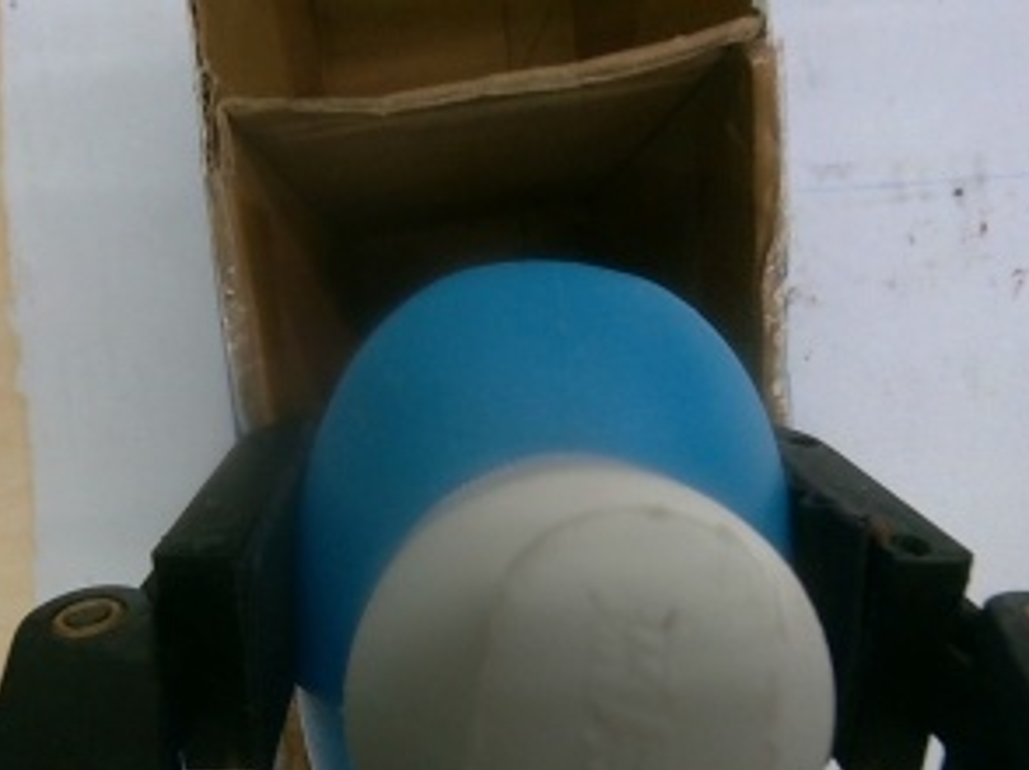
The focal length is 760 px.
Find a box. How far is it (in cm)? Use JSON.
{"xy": [446, 134], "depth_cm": 15.8}
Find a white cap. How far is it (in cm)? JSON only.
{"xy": [589, 684], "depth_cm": 5.5}
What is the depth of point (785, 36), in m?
0.29
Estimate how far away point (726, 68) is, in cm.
14.0
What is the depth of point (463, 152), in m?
0.17
